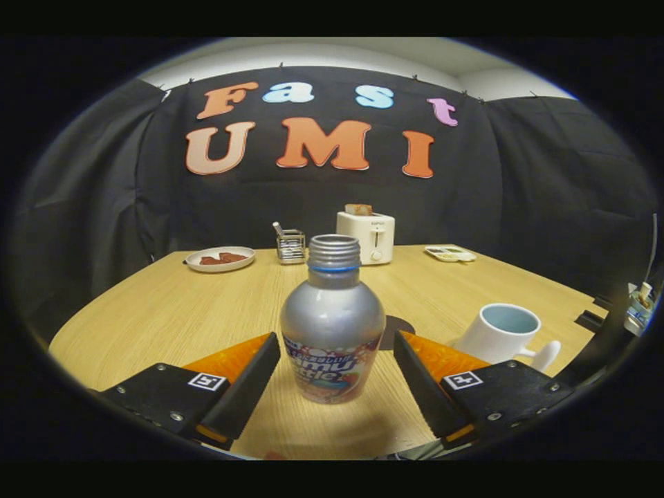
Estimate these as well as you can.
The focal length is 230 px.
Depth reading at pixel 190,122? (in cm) It's 57.0 cm away.
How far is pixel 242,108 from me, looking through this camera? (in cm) Its depth is about 58.1 cm.
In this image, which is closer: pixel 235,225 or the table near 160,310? The table near 160,310, by the look of it.
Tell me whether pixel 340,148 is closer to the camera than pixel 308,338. nope
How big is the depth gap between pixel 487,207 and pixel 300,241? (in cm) Pixel 487,207 sits 21.6 cm further back.
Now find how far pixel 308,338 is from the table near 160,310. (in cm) Straight line: 33.4 cm.
